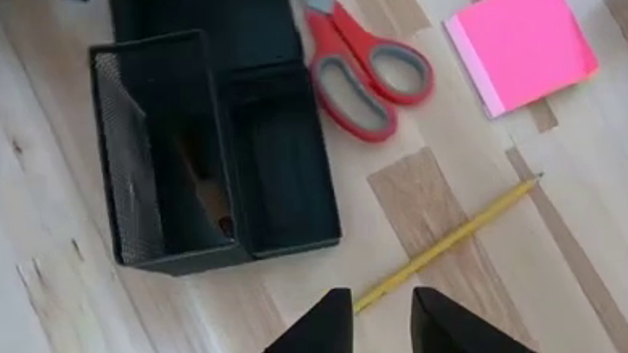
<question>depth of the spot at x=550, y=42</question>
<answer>about 34 centimetres</answer>
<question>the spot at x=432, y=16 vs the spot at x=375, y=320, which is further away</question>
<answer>the spot at x=432, y=16</answer>
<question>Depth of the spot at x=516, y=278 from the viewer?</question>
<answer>about 32 centimetres</answer>
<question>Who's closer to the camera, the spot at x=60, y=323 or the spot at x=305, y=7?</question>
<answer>the spot at x=60, y=323</answer>
